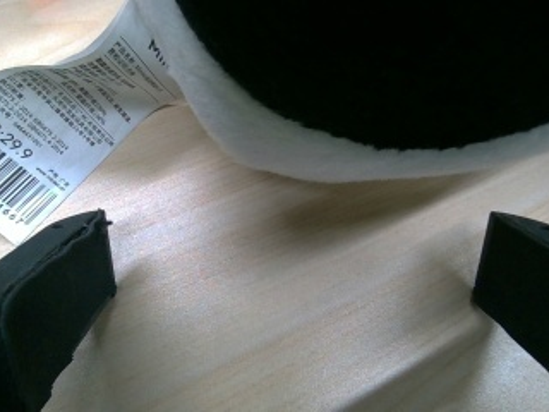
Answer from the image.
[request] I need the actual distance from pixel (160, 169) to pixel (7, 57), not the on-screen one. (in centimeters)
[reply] Roughly 8 centimeters in a straight line.
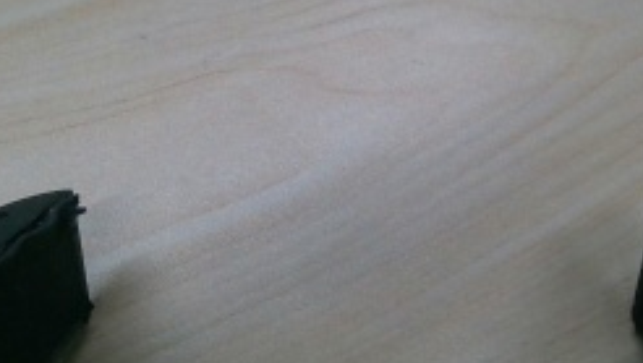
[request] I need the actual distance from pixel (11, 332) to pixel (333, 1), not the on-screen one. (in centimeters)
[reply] Roughly 9 centimeters in a straight line.
